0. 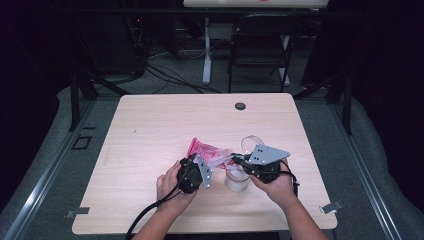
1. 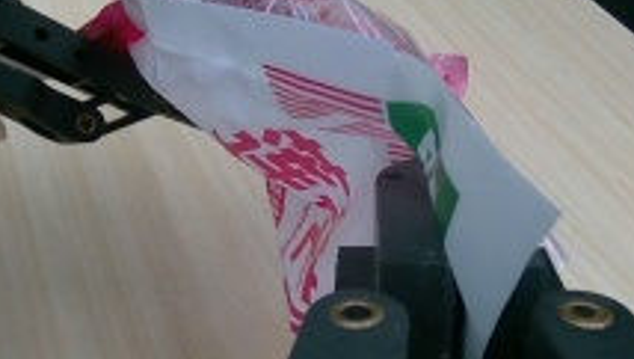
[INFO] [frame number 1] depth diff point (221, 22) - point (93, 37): -3.4 cm
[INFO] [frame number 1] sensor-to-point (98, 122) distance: 18.0 cm
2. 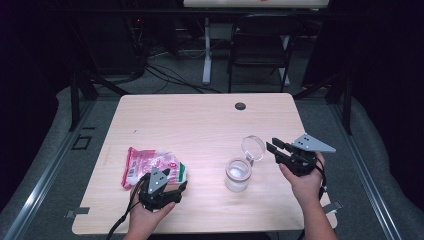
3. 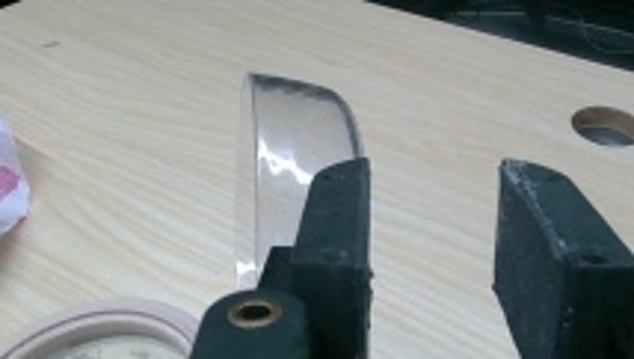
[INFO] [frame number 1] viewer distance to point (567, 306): 7.1 cm
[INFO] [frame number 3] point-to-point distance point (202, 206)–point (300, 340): 33.1 cm
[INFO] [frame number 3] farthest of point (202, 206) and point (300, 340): point (202, 206)
